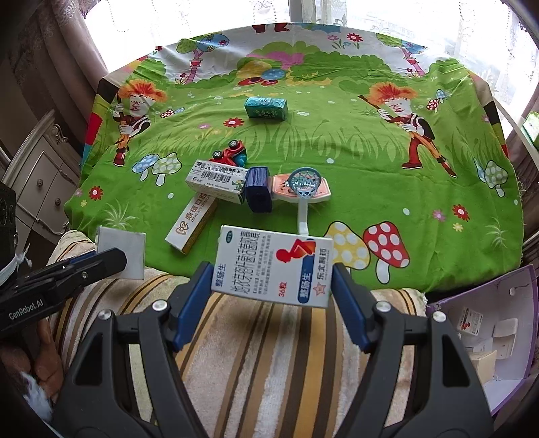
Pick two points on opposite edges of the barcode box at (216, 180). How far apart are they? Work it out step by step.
Real span ≈ 3.9 cm
Opposite edges: (213, 196), (220, 163)
Span in pixels = √((220 − 213)² + (196 − 163)²) = 34 px
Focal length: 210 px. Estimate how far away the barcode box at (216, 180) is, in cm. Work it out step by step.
Depth = focal length × real span ÷ span in pixels = 210 × 3.9 ÷ 34 = 24.1 cm
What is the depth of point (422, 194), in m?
0.231
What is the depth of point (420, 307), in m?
0.141
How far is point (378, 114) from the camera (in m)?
0.330
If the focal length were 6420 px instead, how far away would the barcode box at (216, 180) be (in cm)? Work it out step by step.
Depth = focal length × real span ÷ span in pixels = 6420 × 3.9 ÷ 34 = 736.4 cm
